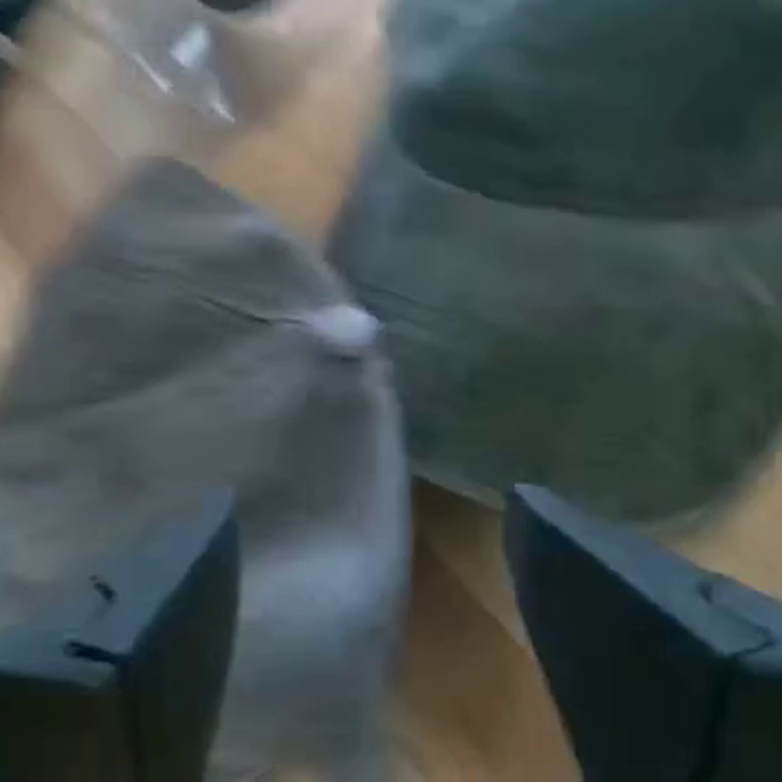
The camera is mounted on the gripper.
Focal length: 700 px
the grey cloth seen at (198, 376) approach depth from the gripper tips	3.2 in
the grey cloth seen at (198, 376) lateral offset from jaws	left 1.7 in
